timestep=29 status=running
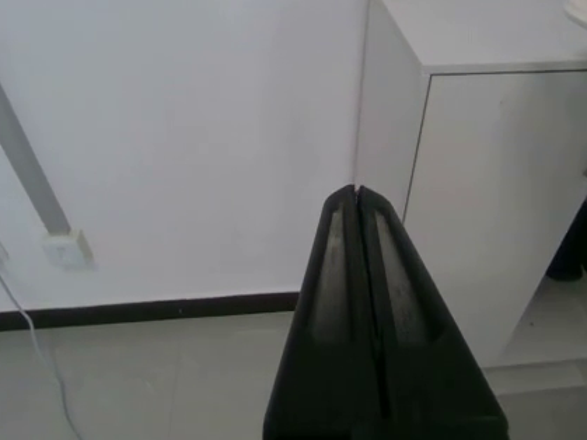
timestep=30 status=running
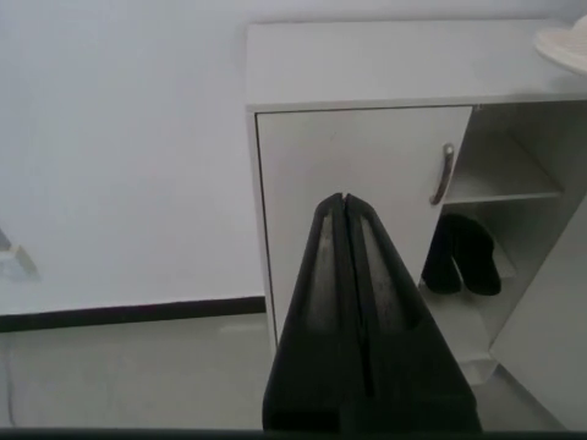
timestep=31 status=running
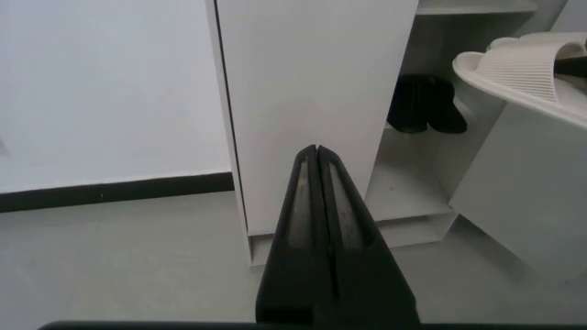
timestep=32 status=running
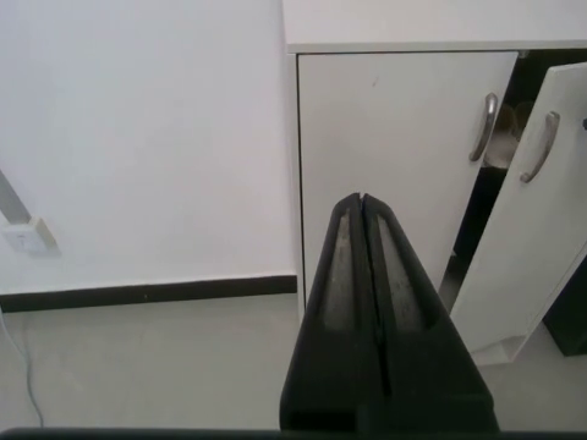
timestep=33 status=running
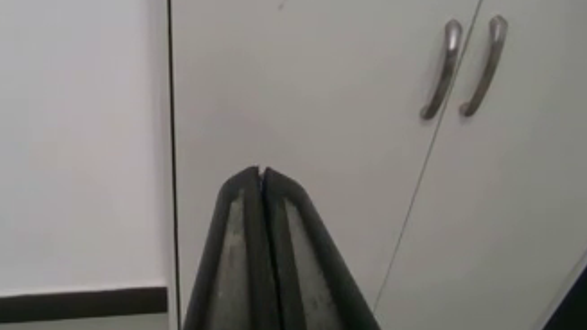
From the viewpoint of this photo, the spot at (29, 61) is 66.3 cm away.
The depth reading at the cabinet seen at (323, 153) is 51.0 cm.
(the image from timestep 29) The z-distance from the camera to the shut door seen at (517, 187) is 49.4 cm.
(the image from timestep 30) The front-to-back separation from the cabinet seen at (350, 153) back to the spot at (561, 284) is 20.0 cm.
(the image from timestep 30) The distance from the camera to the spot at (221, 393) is 90.3 cm.
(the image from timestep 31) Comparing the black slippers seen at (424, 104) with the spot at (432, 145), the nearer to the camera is the black slippers seen at (424, 104).
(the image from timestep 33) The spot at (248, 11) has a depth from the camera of 40.4 cm.
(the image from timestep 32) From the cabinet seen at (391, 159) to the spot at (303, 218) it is 12.9 cm.
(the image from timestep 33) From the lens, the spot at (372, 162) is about 53.6 cm away.
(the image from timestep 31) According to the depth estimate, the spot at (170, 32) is 54.8 cm from the camera.
